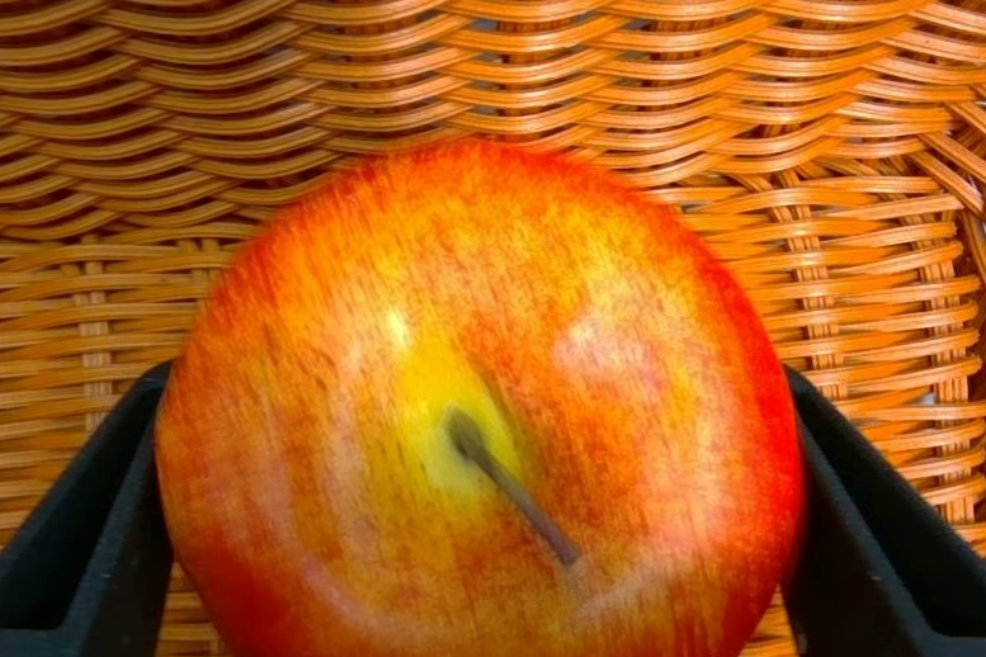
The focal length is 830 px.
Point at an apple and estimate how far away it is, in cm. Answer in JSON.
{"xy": [477, 455], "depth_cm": 7.5}
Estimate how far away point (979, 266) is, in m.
0.154
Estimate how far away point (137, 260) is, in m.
0.161
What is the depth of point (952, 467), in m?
0.154
